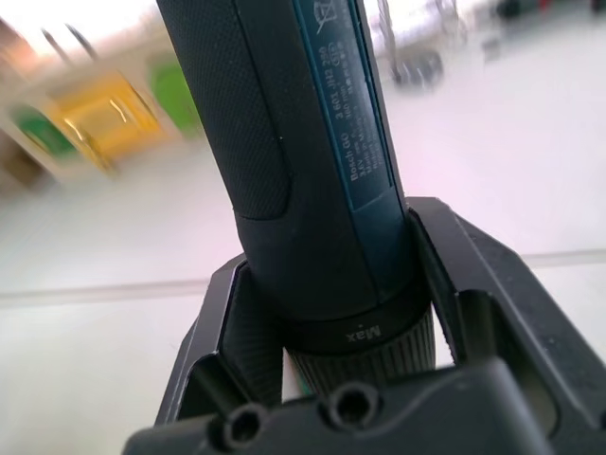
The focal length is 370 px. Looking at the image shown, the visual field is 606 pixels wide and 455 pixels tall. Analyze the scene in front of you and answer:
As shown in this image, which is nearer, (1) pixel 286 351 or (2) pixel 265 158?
(2) pixel 265 158

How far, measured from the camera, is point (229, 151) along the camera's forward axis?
6.3 cm

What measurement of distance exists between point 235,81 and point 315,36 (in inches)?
0.55

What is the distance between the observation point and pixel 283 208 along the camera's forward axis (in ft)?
0.21

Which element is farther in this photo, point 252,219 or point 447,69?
point 447,69

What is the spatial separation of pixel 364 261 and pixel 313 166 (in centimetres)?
2.0

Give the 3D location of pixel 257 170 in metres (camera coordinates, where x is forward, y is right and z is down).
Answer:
(0.062, -0.008, -0.009)

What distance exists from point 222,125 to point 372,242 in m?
0.03

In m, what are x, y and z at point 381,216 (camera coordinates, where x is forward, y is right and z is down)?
(0.067, 0.014, -0.001)

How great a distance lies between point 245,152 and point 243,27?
1.9 cm

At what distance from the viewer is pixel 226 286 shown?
0.07m

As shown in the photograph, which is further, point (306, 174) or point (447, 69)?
point (447, 69)

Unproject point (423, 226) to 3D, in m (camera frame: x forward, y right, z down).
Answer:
(0.072, 0.023, 0.000)

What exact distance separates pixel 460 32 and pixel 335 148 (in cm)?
40.6

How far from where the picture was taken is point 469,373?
0.04 m

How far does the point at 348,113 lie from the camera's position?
6.0cm

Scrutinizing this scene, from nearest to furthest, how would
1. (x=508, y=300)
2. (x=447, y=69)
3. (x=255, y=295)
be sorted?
1. (x=508, y=300)
2. (x=255, y=295)
3. (x=447, y=69)

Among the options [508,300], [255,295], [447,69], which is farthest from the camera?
[447,69]

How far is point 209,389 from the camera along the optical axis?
2.36 inches

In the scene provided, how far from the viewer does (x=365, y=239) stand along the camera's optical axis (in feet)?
0.22

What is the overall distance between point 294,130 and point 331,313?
35 mm

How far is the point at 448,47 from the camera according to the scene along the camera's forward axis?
1.267 feet

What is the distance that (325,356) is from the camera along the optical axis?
0.08m
